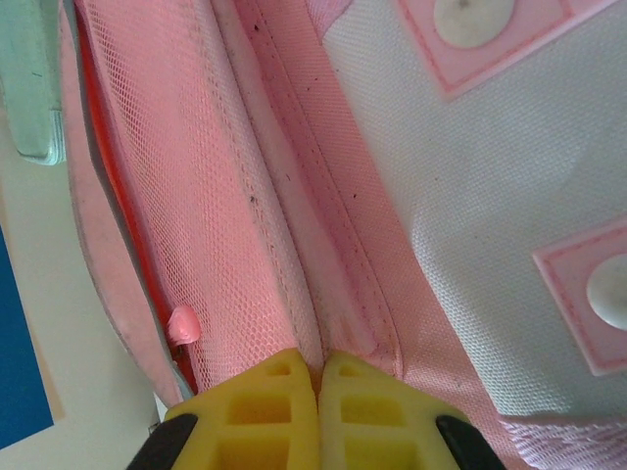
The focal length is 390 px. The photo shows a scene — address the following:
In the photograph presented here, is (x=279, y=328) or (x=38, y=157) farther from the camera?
(x=38, y=157)

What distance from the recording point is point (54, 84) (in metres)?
0.366

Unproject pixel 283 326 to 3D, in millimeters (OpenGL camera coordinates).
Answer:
(-6, -22, -92)

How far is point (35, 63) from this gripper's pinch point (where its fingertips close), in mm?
430

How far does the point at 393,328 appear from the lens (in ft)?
0.414

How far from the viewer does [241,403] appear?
0.232 ft

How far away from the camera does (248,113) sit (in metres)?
0.101

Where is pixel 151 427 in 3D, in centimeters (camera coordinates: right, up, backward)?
(-27.8, -33.9, -66.4)

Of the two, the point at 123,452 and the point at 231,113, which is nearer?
the point at 231,113

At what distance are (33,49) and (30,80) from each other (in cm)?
4.1

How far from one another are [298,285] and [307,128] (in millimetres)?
58

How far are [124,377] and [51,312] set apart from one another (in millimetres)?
160

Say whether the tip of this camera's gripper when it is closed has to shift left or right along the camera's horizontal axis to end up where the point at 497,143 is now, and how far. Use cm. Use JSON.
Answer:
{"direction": "right", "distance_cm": 4.3}

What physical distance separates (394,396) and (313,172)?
0.246 ft

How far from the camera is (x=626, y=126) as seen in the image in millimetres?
77

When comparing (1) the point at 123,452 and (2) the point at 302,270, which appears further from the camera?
(1) the point at 123,452

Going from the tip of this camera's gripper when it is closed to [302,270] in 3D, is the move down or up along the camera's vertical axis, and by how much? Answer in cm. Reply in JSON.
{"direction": "up", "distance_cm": 2.5}

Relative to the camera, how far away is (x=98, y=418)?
0.607m

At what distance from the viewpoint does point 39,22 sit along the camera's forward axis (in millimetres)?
354

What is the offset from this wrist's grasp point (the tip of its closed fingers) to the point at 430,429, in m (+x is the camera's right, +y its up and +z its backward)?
(0.017, 0.003, 0.034)

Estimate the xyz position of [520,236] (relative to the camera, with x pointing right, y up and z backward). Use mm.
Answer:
(51, -1, -92)

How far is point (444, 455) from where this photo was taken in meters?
0.054

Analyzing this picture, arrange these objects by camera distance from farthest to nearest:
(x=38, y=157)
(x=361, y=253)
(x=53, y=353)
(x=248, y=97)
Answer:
(x=53, y=353) → (x=38, y=157) → (x=361, y=253) → (x=248, y=97)

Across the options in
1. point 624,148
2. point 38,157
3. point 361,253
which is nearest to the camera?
point 624,148

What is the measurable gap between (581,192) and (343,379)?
0.066 m

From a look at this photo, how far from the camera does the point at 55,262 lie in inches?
22.52
